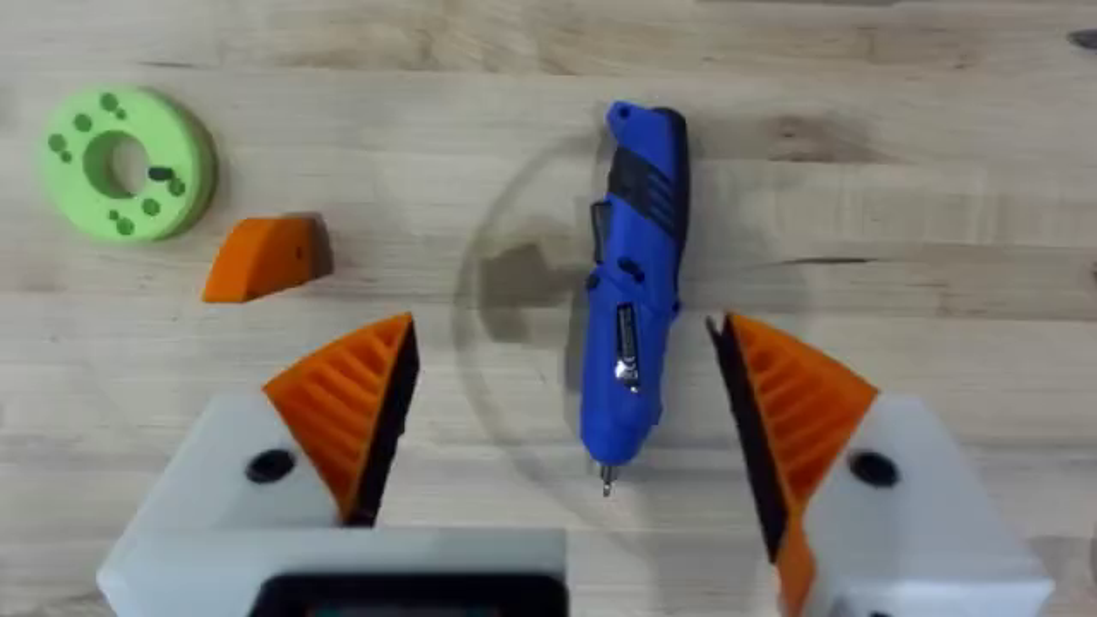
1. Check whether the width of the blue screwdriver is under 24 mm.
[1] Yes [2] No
[2] No
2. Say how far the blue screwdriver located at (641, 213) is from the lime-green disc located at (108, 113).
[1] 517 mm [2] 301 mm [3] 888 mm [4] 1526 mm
[2] 301 mm
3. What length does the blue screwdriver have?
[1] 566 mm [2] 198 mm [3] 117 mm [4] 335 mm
[2] 198 mm
